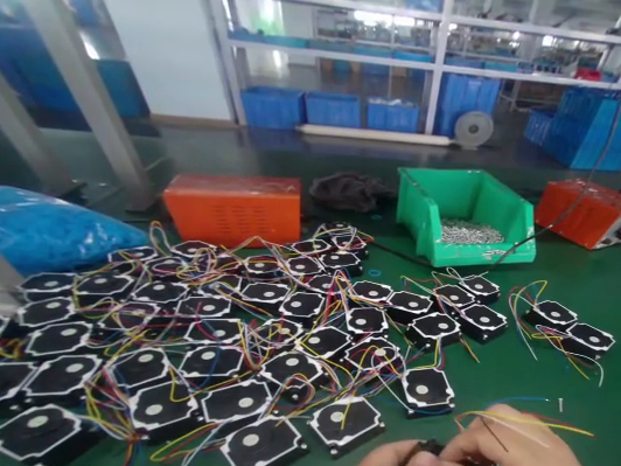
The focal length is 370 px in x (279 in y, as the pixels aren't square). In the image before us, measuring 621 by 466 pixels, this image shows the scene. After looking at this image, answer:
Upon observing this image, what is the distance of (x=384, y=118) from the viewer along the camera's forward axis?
4.686 meters

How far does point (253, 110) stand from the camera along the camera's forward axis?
5111mm

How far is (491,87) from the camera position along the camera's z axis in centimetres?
423.0

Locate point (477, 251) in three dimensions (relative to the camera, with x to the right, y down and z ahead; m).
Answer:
(0.225, 0.026, 0.478)

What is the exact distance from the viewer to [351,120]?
4761 millimetres

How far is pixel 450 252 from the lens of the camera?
46.9cm

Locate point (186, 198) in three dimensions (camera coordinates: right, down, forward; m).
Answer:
(-0.146, -0.049, 0.563)

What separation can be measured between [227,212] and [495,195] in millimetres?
403

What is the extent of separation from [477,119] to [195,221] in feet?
14.098

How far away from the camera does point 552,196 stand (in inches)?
24.33

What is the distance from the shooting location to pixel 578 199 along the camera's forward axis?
1.912 ft

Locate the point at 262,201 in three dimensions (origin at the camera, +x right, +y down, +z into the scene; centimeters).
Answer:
(-5.6, -4.9, 56.0)

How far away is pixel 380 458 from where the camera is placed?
19.0 cm

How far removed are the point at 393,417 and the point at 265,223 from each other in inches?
15.38

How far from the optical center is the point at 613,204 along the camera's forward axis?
1.743 feet
